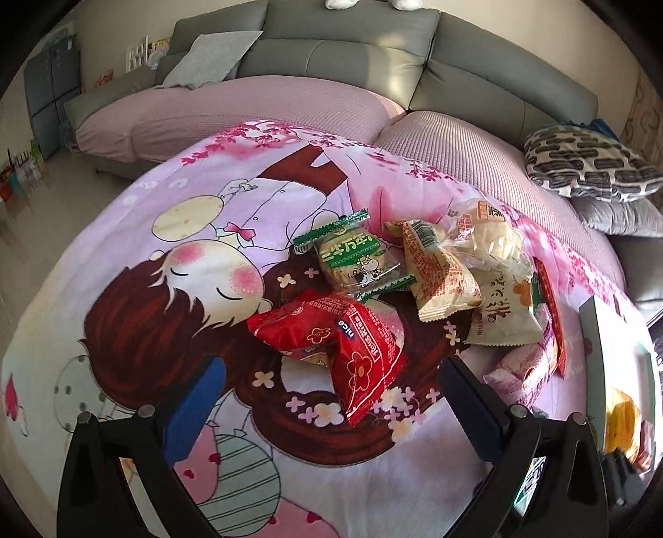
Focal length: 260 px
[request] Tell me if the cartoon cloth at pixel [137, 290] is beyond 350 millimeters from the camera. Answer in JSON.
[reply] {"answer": false}
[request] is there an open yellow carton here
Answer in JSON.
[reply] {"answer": false}
